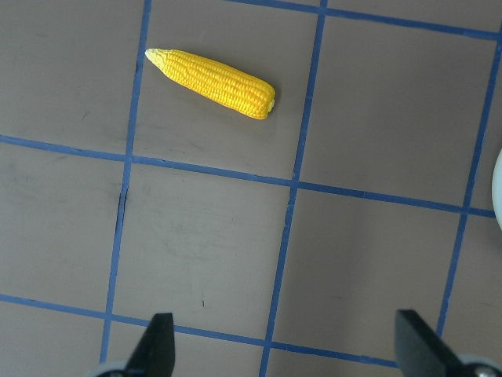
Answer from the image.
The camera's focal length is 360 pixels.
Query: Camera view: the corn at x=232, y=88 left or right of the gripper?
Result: left
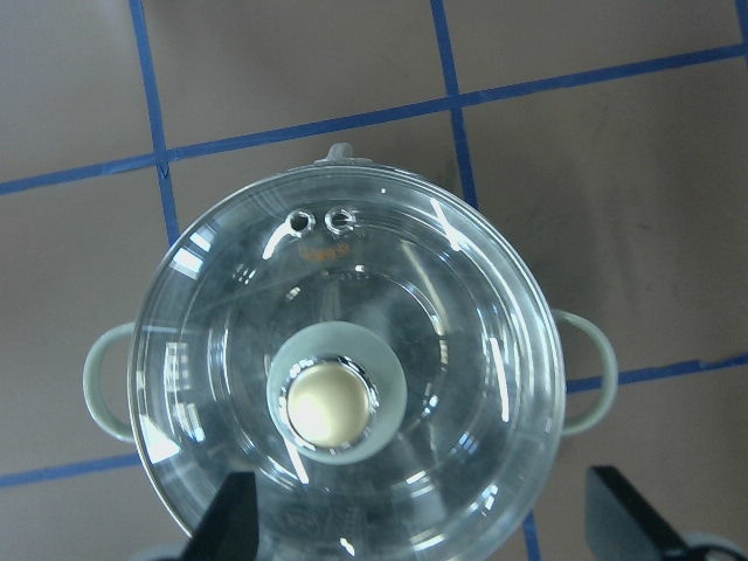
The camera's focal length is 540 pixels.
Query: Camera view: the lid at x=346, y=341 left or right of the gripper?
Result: left
